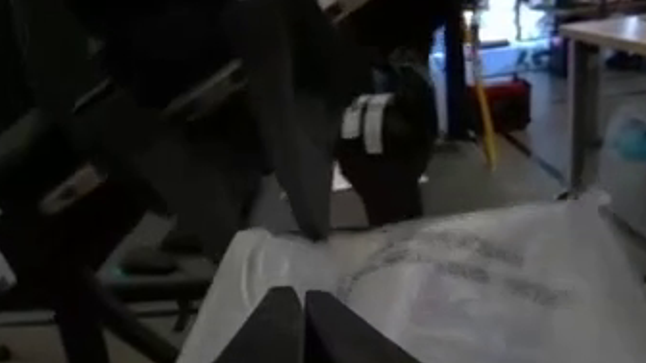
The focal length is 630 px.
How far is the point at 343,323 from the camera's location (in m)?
0.09

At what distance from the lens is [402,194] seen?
55.0 centimetres

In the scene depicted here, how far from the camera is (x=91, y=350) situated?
0.65 m

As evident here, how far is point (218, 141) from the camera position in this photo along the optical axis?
239 millimetres

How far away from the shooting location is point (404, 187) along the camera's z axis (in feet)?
1.80

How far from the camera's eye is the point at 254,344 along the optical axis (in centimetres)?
7.9
